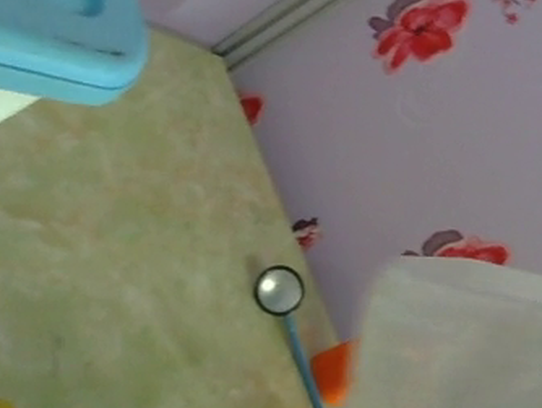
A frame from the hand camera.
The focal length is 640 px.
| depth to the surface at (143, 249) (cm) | 49.4 |
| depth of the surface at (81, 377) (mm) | 394 |
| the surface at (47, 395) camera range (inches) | 14.5 |
